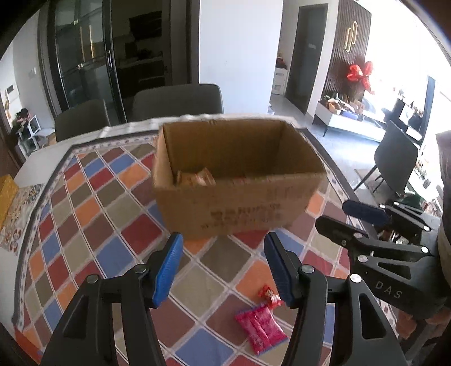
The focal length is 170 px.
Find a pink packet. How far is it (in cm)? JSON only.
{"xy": [261, 329], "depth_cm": 18.6}
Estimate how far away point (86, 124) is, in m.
0.606
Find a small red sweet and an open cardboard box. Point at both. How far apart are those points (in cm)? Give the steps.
Small red sweet: at (271, 296), depth ≈ 22.1 cm
Open cardboard box: at (240, 208), depth ≈ 23.2 cm
Gap across the image ≈ 14.4 cm
Depth gap = 23.2 - 22.1 = 1.1 cm
Distance = sqrt(gap across the image^2 + depth gap^2) = sqrt(14.4^2 + 1.1^2) = 14.4 cm
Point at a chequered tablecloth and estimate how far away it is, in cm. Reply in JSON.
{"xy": [93, 225], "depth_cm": 29.5}
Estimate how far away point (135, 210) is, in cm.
33.1
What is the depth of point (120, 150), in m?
0.465
